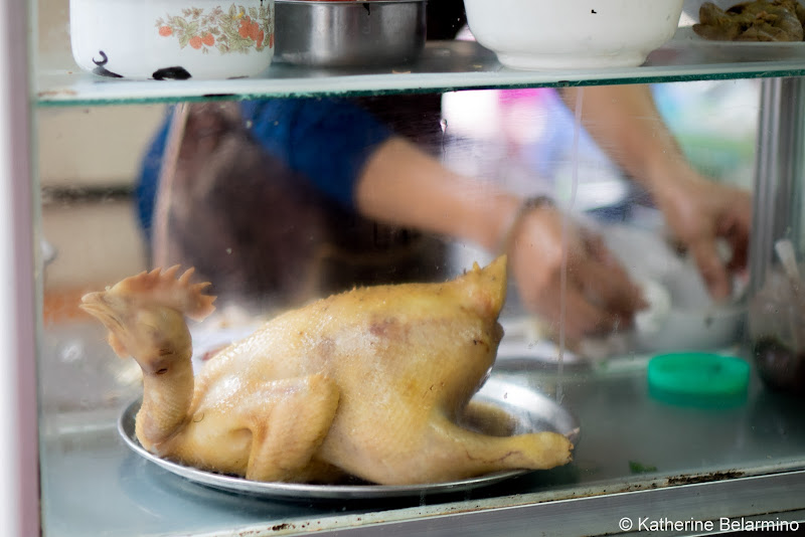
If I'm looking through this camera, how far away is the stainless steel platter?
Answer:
1179 millimeters
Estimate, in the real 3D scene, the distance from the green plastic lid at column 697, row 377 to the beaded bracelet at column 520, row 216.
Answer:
236 millimeters
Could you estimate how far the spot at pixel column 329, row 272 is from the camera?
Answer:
1127 millimeters
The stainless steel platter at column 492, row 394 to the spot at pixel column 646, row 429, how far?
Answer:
144 millimeters
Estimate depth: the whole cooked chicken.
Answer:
1088 millimeters
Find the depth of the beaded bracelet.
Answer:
1167 millimeters
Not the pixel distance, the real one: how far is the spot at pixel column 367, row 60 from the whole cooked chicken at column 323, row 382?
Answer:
251 millimeters
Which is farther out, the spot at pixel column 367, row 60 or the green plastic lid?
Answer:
the green plastic lid
